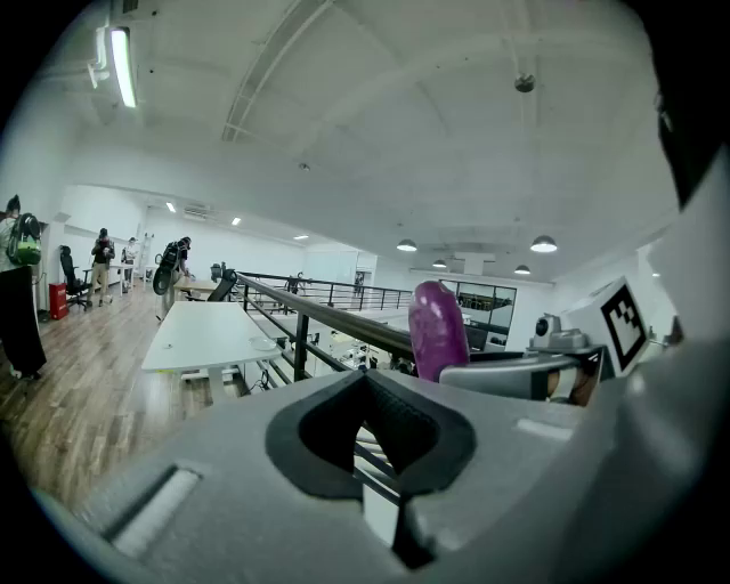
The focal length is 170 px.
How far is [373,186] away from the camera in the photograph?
360.5 centimetres

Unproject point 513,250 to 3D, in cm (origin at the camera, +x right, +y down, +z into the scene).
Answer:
(560.3, -150.5, 522.8)

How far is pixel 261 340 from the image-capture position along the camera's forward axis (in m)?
0.814

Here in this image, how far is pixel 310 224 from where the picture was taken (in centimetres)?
388.4

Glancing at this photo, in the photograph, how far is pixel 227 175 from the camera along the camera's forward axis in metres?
2.278

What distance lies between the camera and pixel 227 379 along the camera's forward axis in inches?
54.58

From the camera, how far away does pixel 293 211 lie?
347.2cm

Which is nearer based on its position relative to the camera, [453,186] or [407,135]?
[407,135]

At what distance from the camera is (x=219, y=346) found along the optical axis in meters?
0.667

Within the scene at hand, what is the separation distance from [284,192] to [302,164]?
1016 mm

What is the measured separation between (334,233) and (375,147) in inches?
96.01

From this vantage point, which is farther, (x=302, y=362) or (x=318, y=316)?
(x=302, y=362)

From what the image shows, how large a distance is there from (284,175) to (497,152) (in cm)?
384.8

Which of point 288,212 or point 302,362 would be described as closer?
point 302,362

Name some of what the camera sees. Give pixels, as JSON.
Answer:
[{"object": "eggplant", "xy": [436, 330]}]

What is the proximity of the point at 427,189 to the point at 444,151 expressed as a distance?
1.232 meters

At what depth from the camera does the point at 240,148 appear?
219.6cm

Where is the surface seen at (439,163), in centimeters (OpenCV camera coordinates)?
(131.0, -223.1, 249.1)
